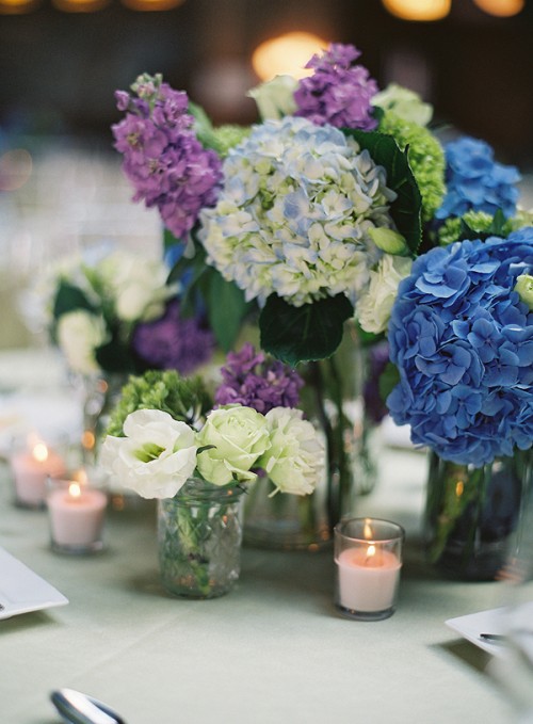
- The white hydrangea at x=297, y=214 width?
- 13.1 cm.
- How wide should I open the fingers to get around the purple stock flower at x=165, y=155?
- 5.9 cm.
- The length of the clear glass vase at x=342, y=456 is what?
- 17.9 cm.
